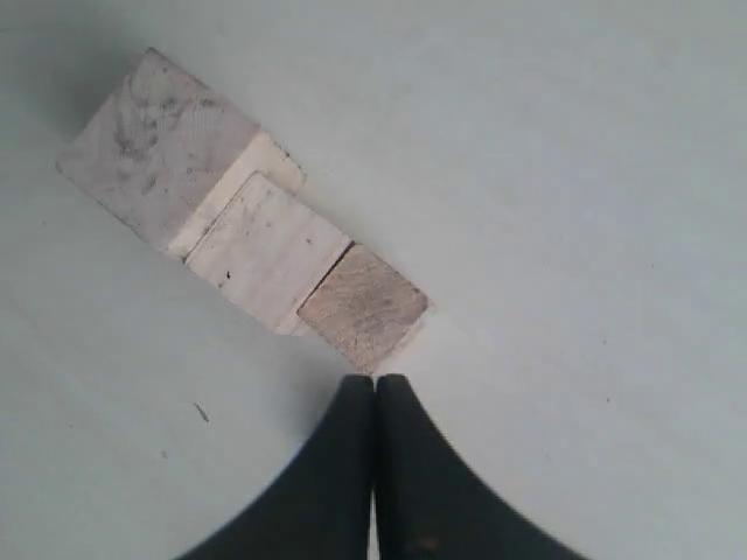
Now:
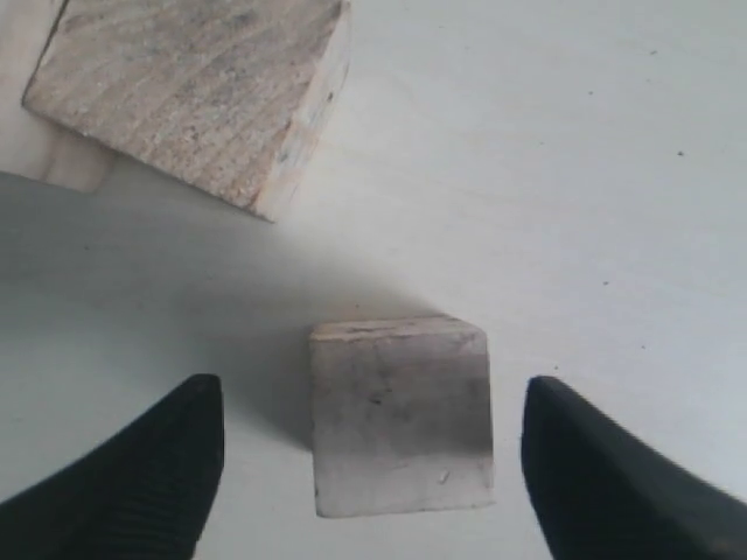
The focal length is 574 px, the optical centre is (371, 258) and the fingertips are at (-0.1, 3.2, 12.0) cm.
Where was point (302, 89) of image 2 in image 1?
[402, 335]
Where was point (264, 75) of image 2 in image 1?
[388, 325]
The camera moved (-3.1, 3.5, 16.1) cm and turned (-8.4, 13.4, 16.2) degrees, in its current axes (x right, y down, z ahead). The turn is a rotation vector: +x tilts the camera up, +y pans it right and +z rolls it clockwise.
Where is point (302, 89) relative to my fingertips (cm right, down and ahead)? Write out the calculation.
Same point in image 1: (402, 335)
Lens distortion: small
Corrected for the turn = (402, 335) rotated by (8.4, -13.4, -16.2) degrees = (277, 259)
Shift in y = 259 - 89 = 170 px
Pixels from centre = 259 - 258 = 1 px
Depth = (focal length × move down - pixels from centre × move ahead) / shift = (574 × 3.5 - 1 × 16.1) / 170 = (2009 - 16.1) / 170 = 1992.9 / 170 = 11.7 cm
Right of the camera = (x - centre x) × depth / focal length = (302 - 371) × 11.7 / 574 = -1.4 cm
Down from the camera = (y - centre y) × depth / focal length = (89 - 258) × 11.7 / 574 = -3.4 cm
Offset = (right, down, depth) - fingertips = (-1.4, -3.4, 11.7) - (-0.1, 3.2, 12.0) = (-1.3, -6.6, -0.3) cm
Between the fingers? no
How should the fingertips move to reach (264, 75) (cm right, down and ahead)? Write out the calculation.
Same point in image 1: (388, 325)
Lens distortion: small
Corrected for the turn = (388, 325) rotated by (8.4, -13.4, -16.2) degrees = (260, 253)
Shift in y = 253 - 75 = 178 px
Pixels from centre = 253 - 258 = -5 px
Depth = (focal length × move down - pixels from centre × move ahead) / shift = (574 × 3.5 - (-5) × 16.1) / 178 = (2009 - (-80.5)) / 178 = 2089.5 / 178 = 11.7 cm
Right of the camera = (x - centre x) × depth / focal length = (264 - 371) × 11.7 / 574 = -2.2 cm
Down from the camera = (y - centre y) × depth / focal length = (75 - 258) × 11.7 / 574 = -3.7 cm
Offset = (right, down, depth) - fingertips = (-2.2, -3.7, 11.7) - (-0.1, 3.2, 12.0) = (-2.1, -6.9, -0.3) cm
Between the fingers? no
